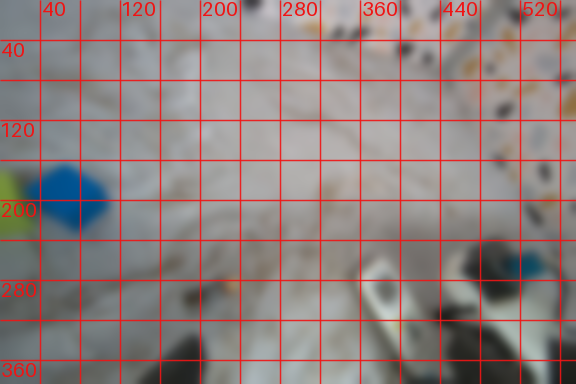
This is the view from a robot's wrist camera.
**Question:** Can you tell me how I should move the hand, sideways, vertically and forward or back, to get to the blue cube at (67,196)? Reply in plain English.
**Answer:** 181 mm left, 9 mm up and 105 mm forward from the fingertips.

